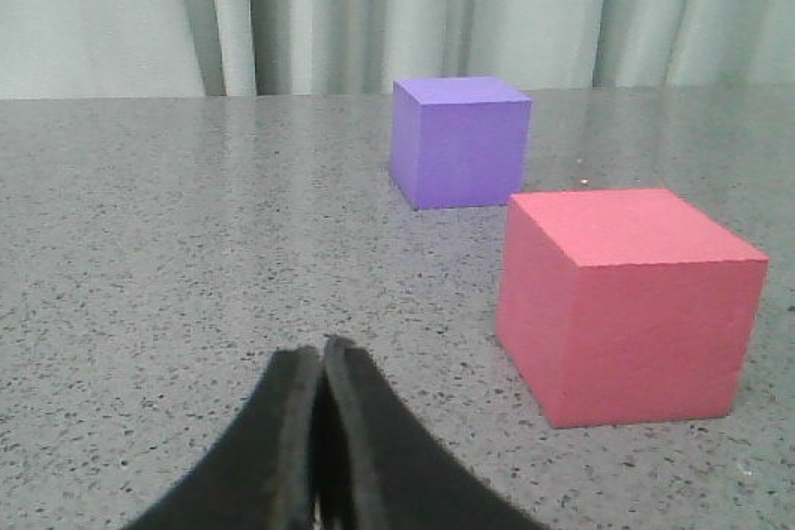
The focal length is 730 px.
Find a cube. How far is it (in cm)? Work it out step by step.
Location: (632, 296)
Endpoints: (498, 311), (757, 302)
Size in the image = sqrt((757 - 498)^2 + (311 - 302)^2) = 259 px
True size: about 8.5 cm
Distance = focal length * true size / size in the image = 730 * 8.5 / 259 = 24.0 cm
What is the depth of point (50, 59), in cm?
61.8
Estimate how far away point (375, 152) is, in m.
0.501
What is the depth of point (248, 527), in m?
0.068
